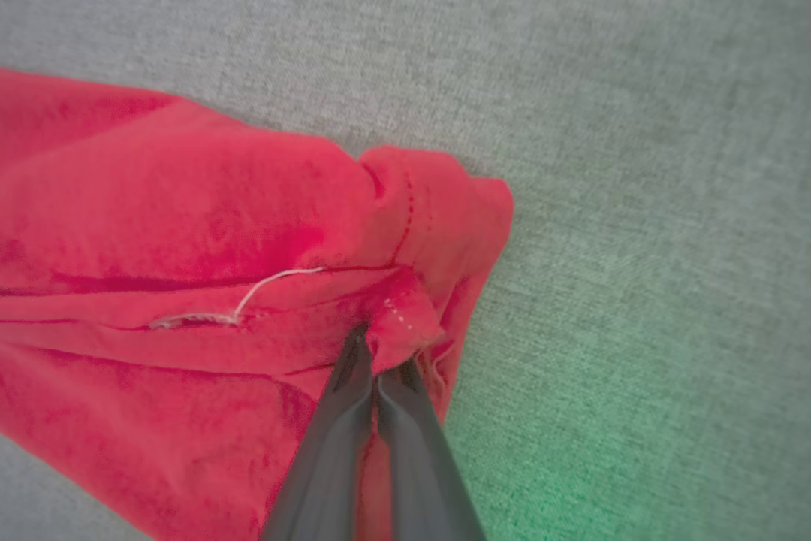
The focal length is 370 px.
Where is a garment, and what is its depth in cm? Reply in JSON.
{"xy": [102, 209], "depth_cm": 10.2}
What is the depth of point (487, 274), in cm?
9.1
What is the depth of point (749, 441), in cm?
7.9
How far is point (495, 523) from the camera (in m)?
0.092
